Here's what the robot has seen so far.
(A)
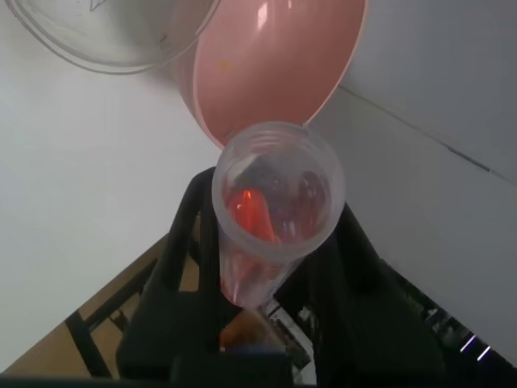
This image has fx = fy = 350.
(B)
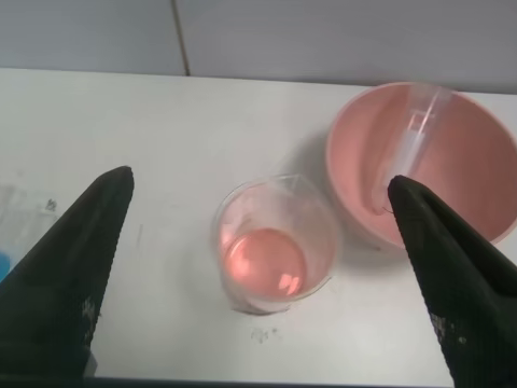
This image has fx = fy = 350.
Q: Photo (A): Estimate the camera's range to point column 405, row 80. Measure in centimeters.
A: 36.3 centimetres
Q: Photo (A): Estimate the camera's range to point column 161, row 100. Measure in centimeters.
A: 27.0 centimetres
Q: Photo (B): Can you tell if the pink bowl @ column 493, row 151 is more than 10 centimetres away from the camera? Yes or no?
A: yes
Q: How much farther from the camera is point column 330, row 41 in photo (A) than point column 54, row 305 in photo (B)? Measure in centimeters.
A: 20.9 centimetres
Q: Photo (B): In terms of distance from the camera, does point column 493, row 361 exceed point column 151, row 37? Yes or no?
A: no
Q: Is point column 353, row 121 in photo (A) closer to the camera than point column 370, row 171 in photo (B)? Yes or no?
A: no
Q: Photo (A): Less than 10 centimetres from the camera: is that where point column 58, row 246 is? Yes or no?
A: no
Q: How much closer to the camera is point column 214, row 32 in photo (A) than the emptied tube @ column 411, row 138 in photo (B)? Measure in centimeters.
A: 7.5 centimetres
